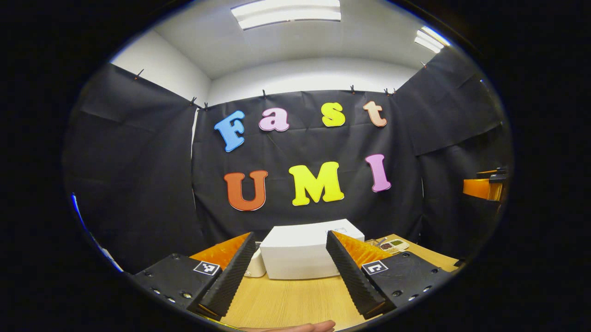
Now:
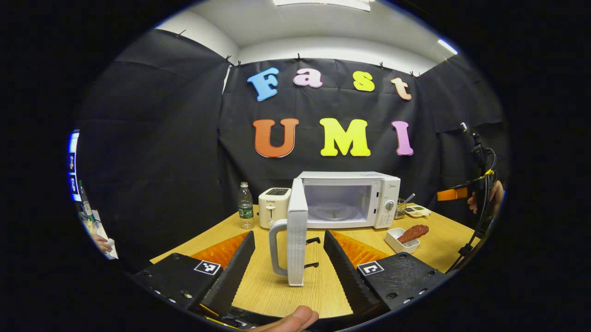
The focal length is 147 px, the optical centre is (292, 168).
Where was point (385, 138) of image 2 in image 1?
[359, 176]
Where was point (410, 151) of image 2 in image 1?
[387, 185]
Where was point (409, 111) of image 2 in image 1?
[385, 139]
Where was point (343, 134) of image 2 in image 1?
[314, 181]
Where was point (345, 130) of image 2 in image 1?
[316, 176]
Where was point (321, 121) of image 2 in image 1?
[290, 169]
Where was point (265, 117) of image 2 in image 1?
[235, 170]
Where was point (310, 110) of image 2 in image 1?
[278, 158]
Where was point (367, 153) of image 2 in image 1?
[341, 196]
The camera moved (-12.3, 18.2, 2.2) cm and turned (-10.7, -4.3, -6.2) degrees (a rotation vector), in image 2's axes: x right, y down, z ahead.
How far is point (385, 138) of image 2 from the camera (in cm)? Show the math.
In image 1: (359, 176)
Lens distortion: too large to triangulate
Depth by eye ~ 84.3 cm
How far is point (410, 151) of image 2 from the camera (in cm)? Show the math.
In image 1: (387, 185)
Lens distortion: too large to triangulate
Depth by eye ~ 80.8 cm
